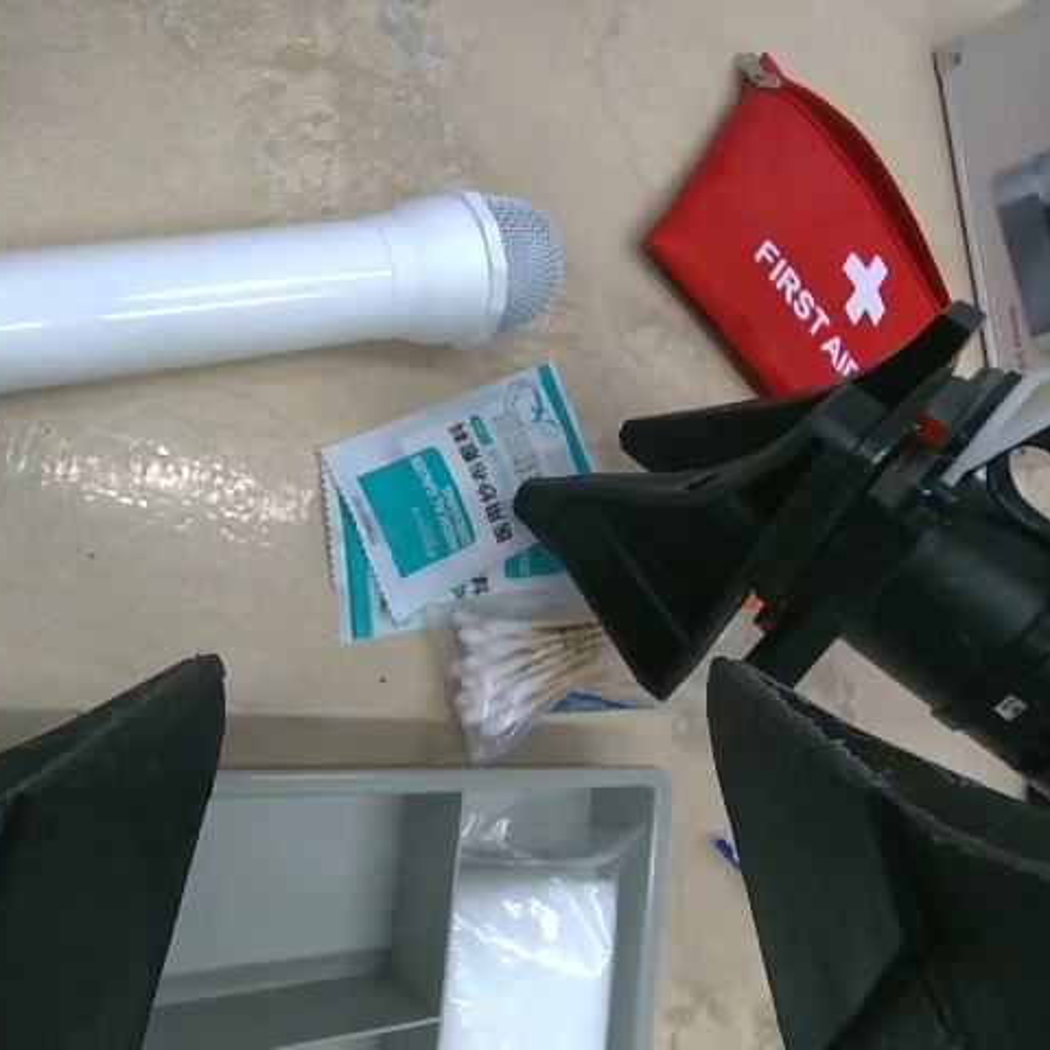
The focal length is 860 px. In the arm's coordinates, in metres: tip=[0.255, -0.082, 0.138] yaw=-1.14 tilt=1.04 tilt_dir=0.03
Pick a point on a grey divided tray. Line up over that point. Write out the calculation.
Grey divided tray: pixel (313, 919)
Going straight down, the gripper lands at: (242, 639)
Offset right in the picture ~ 0.024 m
Offset up in the picture ~ -0.086 m
Picture right, in the arm's axes = (cos(yaw), sin(yaw)) = (cos(-1.14), sin(-1.14)) = (0.418, -0.909)
Picture up, in the arm's axes = (-sin(yaw), cos(yaw)) = (0.909, 0.418)
Move = offset right * picture right + offset up * picture up = 0.024 * (0.418, -0.909) + (-0.086) * (0.909, 0.418) = (-0.068, -0.058) m
New position = tip + move = (0.255, -0.082) + (-0.068, -0.058) = (0.187, -0.140) m
Length of the move = sqrt((-0.068)**2 + (-0.058)**2) = 0.089 m
Lined up already (within 0.02 m)? 0.089 >= 0.02, so no
